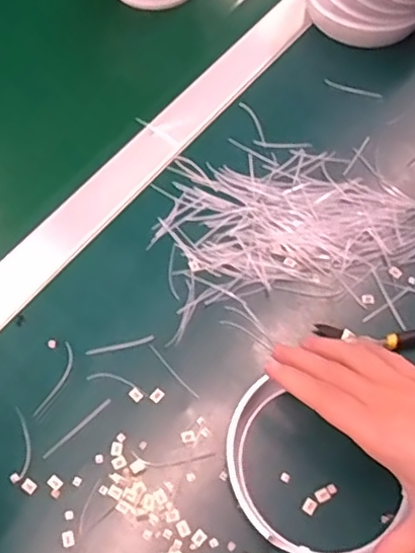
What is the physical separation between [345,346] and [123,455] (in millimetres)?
154

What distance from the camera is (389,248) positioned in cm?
46.6

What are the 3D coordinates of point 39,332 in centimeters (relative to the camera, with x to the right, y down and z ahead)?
(-11.8, 3.9, 42.7)

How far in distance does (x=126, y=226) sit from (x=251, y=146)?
0.128 m

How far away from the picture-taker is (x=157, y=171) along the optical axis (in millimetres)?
494

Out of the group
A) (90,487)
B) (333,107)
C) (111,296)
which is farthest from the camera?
(333,107)

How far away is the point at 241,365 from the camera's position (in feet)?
1.381

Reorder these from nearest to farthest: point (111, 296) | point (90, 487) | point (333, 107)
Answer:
point (90, 487) < point (111, 296) < point (333, 107)

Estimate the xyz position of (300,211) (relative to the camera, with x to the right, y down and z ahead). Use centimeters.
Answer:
(7.1, -5.1, 47.7)

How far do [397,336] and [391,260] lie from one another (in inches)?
2.59

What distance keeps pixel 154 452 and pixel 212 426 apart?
40mm

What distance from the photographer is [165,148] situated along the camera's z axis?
1.654ft

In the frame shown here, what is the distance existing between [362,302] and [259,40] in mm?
291

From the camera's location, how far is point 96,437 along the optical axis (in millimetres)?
395

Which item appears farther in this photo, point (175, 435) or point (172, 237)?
point (172, 237)

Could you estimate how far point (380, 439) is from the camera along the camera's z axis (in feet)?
1.071

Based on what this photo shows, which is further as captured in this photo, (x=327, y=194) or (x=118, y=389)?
(x=327, y=194)

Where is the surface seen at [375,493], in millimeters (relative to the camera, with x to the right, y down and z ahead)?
(101, 131, 382)

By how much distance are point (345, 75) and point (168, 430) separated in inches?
13.82

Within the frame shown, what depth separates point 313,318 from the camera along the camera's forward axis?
436mm

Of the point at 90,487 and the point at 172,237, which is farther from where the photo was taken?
the point at 172,237

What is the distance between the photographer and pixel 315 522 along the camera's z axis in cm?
37.5

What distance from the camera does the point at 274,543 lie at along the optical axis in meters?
0.363
